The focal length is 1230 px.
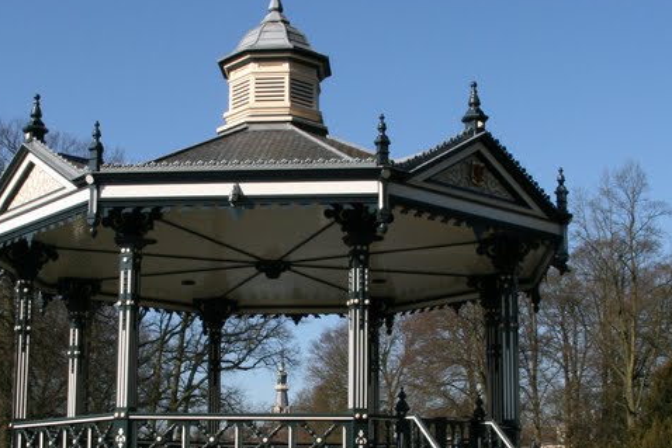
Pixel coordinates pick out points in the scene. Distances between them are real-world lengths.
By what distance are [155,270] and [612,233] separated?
28.5 metres

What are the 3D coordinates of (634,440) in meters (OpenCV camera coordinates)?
(10.13, 7.36, 41.97)

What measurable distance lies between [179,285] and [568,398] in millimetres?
25337

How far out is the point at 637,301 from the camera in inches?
1879

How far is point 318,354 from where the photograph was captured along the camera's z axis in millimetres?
57037

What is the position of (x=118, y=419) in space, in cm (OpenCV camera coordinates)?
(-313, 282, 1749)

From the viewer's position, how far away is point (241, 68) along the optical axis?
22384 mm

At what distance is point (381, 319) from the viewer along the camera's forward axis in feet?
89.4

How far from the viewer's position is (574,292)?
159 ft

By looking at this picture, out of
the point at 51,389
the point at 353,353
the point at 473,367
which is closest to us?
the point at 353,353

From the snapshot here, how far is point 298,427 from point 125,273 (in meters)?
3.39

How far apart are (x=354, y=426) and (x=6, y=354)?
66.2ft

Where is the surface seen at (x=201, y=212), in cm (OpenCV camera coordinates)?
(-215, -18, 1966)

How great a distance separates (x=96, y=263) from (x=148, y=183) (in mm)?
5270

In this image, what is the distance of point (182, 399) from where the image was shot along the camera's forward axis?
129 feet

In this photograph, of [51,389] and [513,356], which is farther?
[51,389]

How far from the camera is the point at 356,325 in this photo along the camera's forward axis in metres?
17.3

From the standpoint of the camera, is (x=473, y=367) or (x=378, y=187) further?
(x=473, y=367)

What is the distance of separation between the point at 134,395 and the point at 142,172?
329cm

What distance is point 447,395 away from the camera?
46.5 metres

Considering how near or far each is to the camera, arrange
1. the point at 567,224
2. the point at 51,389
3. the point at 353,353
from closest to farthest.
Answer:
1. the point at 353,353
2. the point at 567,224
3. the point at 51,389

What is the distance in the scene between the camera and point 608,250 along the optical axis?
4854cm

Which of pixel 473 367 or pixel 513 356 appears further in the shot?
pixel 473 367
